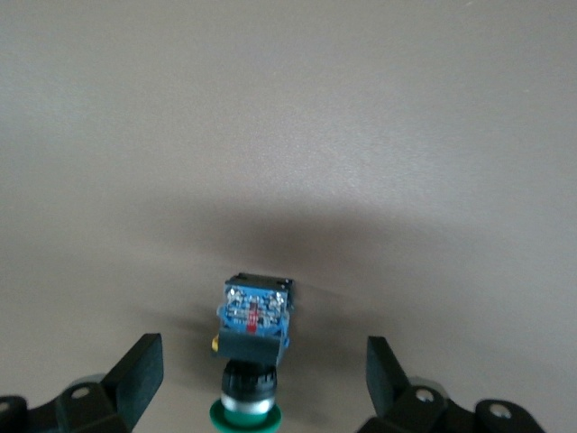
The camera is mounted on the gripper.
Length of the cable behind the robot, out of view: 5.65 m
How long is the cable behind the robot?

5.65 m

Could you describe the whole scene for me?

Two black gripper fingers reach in from the bottom left and bottom right corners over a plain, greyish-beige surface. Between them is a small device with a blue, circuit-like body, a black collar, a silvery ring and a green round end. A soft shadow falls on the surface around it, and the rest of the surface is bare.

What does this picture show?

It shows a small blue, black and green electrical-looking part between two black gripper fingers, against a plain pale surface.

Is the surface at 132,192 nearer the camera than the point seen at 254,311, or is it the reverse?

point seen at 254,311

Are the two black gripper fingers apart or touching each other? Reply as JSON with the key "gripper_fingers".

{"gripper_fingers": "apart"}

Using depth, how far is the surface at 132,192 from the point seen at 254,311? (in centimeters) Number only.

10.3

